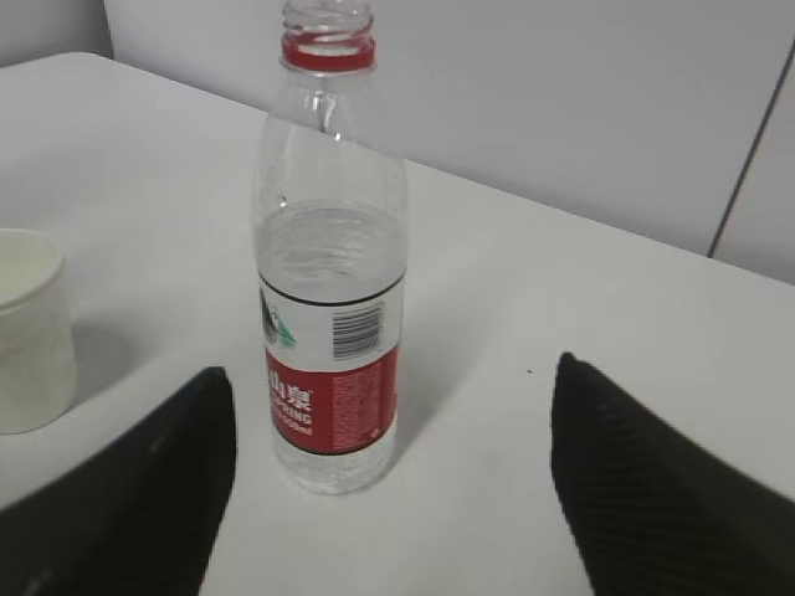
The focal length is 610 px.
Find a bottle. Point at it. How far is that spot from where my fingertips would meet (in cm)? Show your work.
Where the fingertips would meet: pixel (394, 403), depth ≈ 12.1 cm
Bottle: pixel (328, 284), depth ≈ 22.4 cm
Ahead = object depth - fingertip depth = 22.4 - 12.1 = 10.3 cm
Right of the fingertips ≈ -2.5 cm
Down from the fingertips ≈ -2.2 cm
Total distance = √(ahead² + right² + down²) = √(10.3² + (-2.5)² + (-2.2)²) = 10.8 cm
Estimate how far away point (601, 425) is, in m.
0.096
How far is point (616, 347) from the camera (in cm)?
40.5
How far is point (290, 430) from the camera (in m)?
0.276
